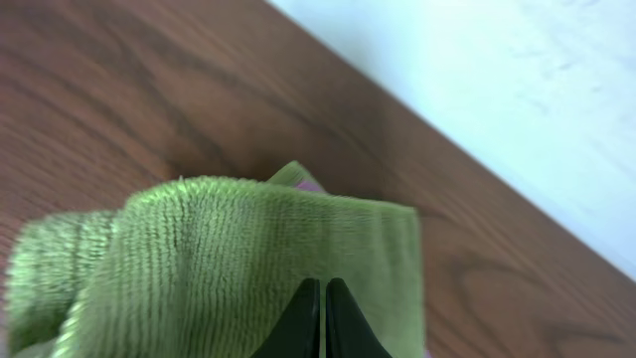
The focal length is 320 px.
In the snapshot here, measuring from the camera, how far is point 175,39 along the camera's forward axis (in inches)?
8.26

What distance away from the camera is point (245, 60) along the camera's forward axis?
226 mm

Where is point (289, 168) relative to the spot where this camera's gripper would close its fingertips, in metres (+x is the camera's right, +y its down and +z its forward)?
(-0.018, -0.041, 0.107)

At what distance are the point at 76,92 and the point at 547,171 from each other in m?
0.371

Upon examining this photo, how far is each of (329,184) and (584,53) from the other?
0.641 feet

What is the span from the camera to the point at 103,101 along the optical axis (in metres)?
0.185

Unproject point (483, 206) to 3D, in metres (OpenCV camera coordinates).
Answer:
(0.142, 0.023, 0.279)

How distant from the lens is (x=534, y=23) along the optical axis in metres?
0.211

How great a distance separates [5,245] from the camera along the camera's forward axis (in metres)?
0.153

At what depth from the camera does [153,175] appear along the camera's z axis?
18.5cm

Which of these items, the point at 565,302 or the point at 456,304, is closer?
the point at 456,304

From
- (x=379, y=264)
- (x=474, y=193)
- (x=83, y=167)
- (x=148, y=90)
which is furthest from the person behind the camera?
(x=474, y=193)

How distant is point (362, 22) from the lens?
250 millimetres

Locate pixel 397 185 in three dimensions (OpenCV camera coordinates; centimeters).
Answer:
(6.0, 0.4, 25.0)

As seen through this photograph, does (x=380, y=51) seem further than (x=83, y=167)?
Yes

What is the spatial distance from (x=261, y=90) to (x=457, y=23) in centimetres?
14.7

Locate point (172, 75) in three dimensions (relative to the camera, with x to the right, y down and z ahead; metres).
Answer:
(-0.094, -0.066, 0.203)

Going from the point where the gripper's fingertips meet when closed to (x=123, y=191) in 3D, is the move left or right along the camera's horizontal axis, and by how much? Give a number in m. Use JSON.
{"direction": "left", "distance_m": 0.108}

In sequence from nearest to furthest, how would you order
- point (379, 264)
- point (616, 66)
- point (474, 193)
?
1. point (379, 264)
2. point (616, 66)
3. point (474, 193)

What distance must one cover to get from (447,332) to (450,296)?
2.5 cm

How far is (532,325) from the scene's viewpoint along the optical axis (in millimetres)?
268

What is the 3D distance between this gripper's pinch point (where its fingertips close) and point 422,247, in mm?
170

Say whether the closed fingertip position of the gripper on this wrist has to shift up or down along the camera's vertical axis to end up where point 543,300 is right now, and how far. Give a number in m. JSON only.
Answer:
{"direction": "down", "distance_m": 0.072}

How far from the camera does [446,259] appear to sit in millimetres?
251

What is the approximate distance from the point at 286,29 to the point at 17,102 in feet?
0.563

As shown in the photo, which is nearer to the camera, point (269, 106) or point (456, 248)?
point (269, 106)

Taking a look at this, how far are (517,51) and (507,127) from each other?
0.232ft
